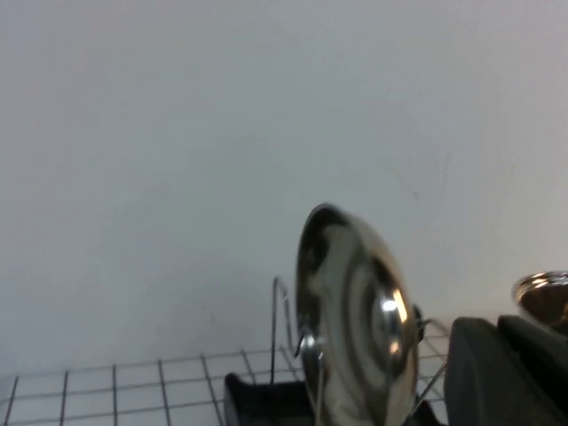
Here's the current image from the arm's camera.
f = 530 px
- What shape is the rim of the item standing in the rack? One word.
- Round
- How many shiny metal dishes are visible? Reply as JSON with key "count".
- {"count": 2}
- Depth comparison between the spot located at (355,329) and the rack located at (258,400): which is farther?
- the rack
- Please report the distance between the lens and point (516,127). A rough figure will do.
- 67 cm
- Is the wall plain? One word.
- Yes
